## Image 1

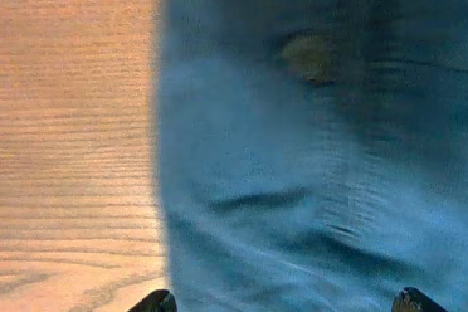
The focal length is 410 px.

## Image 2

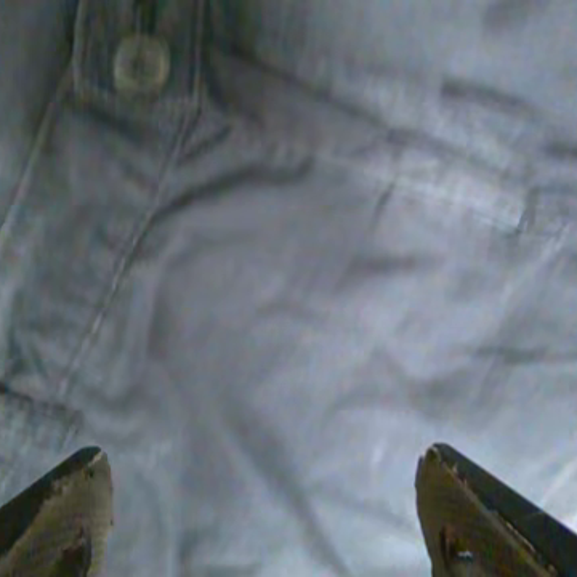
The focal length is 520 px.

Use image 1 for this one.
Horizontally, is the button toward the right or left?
Right
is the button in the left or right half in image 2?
Left
